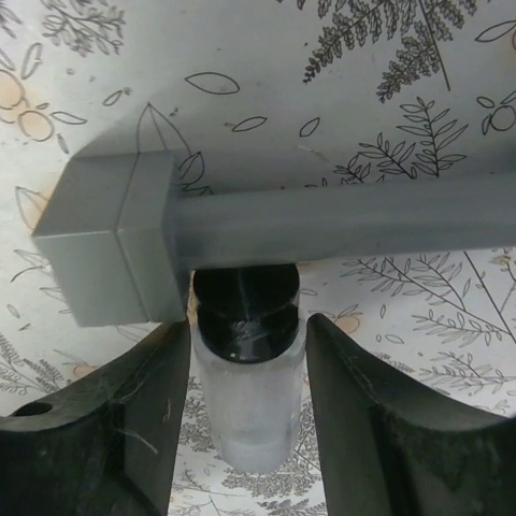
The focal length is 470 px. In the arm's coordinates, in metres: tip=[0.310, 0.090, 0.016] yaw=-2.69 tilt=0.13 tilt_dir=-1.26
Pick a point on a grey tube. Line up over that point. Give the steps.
Grey tube: at (359, 215)
Spot straight below the gripper: (247, 320)
Gap right in the picture ≈ 0.027 m
Gap up in the picture ≈ 0.049 m
Picture right, in the arm's axes = (cos(yaw), sin(yaw)) = (cos(-2.69), sin(-2.69)) = (-0.900, -0.436)
Picture up, in the arm's axes = (-sin(yaw), cos(yaw)) = (0.436, -0.900)
Move = gap right × picture right + gap up × picture up = 0.027 × (-0.900, -0.436) + 0.049 × (0.436, -0.900) = (-0.003, -0.056) m
Target = tip + move = (0.310, 0.090) + (-0.003, -0.056) = (0.307, 0.034) m
Length of the move = √((-0.003)² + (-0.056)²) = 0.056 m
Lined up already (within 0.02 m)? 0.056 ≥ 0.02, so no
